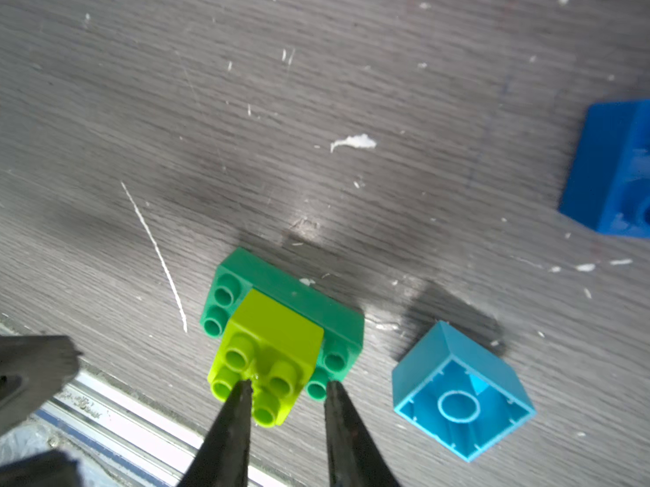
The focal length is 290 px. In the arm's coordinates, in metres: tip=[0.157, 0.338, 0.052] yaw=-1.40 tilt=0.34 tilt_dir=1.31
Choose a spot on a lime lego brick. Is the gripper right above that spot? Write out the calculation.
Lime lego brick: pixel (269, 347)
Spot straight below the gripper: (297, 389)
Offset right in the image ≈ -0.010 m
Offset up in the image ≈ 0.012 m
Image right, in the arm's axes = (cos(yaw), sin(yaw)) = (cos(-1.40), sin(-1.40)) = (0.170, -0.985)
Image up, in the arm's axes = (-sin(yaw), cos(yaw)) = (0.985, 0.170)
Move = offset right × image right + offset up × image up = -0.010 × (0.170, -0.985) + 0.012 × (0.985, 0.170) = (0.010, 0.012) m
Goal = tip + move = (0.157, 0.338) + (0.010, 0.012) = (0.167, 0.350) m
Length of the move = √(0.010² + 0.012²) = 0.016 m
Lined up (within 0.02 m)? 0.016 < 0.02, so yes
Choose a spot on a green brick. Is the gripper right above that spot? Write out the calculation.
Green brick: pixel (243, 273)
Spot straight below the gripper: (297, 389)
Offset right in the image ≈ -0.029 m
Offset up in the image ≈ 0.024 m
Image right, in the arm's axes = (cos(yaw), sin(yaw)) = (cos(-1.40), sin(-1.40)) = (0.170, -0.985)
Image up, in the arm's axes = (-sin(yaw), cos(yaw)) = (0.985, 0.170)
Move = offset right × image right + offset up × image up = -0.029 × (0.170, -0.985) + 0.024 × (0.985, 0.170) = (0.019, 0.033) m
Goal = tip + move = (0.157, 0.338) + (0.019, 0.033) = (0.176, 0.371) m
Length of the move = √(0.019² + 0.033²) = 0.038 m
Lined up (within 0.02 m)? 0.038 ≥ 0.02, so no
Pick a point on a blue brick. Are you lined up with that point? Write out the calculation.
Blue brick: pixel (459, 393)
Spot straight below the gripper: (297, 389)
Offset right in the image ≈ 0.054 m
Offset up in the image ≈ -0.008 m
Image right, in the arm's axes = (cos(yaw), sin(yaw)) = (cos(-1.40), sin(-1.40)) = (0.170, -0.985)
Image up, in the arm's axes = (-sin(yaw), cos(yaw)) = (0.985, 0.170)
Move = offset right × image right + offset up × image up = 0.054 × (0.170, -0.985) + (-0.008) × (0.985, 0.170) = (0.001, -0.055) m
Goal = tip + move = (0.157, 0.338) + (0.001, -0.055) = (0.158, 0.283) m
Length of the move = √(0.001² + (-0.055)²) = 0.055 m
Lined up (within 0.02 m)? 0.055 ≥ 0.02, so no
